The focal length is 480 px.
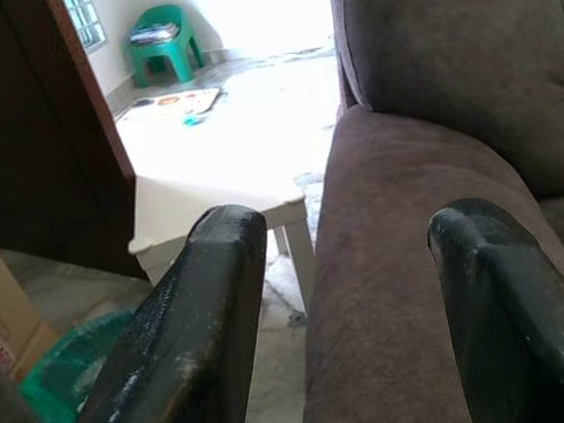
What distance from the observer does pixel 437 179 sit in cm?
51.0

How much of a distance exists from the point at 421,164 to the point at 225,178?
0.570 metres

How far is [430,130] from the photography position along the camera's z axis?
24.79 inches

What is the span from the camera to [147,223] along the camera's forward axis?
0.950 metres

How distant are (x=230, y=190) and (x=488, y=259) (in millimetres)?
937

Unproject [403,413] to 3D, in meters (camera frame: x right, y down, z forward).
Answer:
(0.074, 0.122, 0.285)

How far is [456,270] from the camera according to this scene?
0.286 feet

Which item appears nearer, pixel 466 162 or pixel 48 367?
pixel 466 162

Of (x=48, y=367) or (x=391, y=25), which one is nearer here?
(x=391, y=25)

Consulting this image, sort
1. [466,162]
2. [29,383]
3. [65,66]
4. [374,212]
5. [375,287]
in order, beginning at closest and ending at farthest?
[375,287], [374,212], [466,162], [29,383], [65,66]

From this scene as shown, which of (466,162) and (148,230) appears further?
(148,230)

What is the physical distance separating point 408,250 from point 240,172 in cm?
68.7

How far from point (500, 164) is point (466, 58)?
0.149 metres

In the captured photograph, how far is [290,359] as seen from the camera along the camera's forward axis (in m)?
1.041

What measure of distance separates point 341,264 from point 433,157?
22.0cm

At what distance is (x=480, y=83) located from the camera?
1.999 ft

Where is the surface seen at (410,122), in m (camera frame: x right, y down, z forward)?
(0.181, -0.126, 0.647)

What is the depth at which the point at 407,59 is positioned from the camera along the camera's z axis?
62.8 centimetres

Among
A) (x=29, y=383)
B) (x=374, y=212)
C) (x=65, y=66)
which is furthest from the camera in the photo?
(x=65, y=66)

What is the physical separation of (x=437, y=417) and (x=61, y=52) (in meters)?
0.987

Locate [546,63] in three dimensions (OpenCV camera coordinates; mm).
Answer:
(354, -198, 599)

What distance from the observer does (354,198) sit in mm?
516

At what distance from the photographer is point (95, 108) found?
1.034m
